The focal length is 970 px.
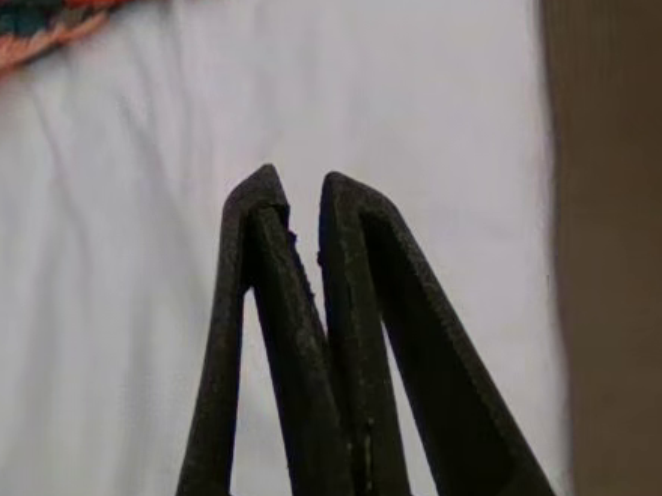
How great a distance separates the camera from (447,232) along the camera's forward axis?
0.649 m

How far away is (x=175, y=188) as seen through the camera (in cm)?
62.9

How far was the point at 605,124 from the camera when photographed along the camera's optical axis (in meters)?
1.439

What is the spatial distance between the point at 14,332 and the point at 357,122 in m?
0.271

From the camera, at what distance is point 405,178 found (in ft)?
2.141

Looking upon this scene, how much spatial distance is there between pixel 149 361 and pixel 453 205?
230mm

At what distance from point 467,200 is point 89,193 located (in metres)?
0.252

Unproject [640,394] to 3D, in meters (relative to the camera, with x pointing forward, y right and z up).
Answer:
(1.246, 0.380, -0.183)

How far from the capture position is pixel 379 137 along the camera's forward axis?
672 millimetres

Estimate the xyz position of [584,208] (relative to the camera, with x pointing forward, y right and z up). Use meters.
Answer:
(1.366, 0.342, 0.055)

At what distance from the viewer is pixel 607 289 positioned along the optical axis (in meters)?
1.311

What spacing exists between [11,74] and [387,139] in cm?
26.1

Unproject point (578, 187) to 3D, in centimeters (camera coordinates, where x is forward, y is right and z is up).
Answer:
(137.6, 33.6, 8.4)

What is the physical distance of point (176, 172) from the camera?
2.083ft

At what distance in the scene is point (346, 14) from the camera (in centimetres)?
71.6

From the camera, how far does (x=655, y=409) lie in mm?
1239

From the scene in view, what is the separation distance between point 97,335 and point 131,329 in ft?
0.070
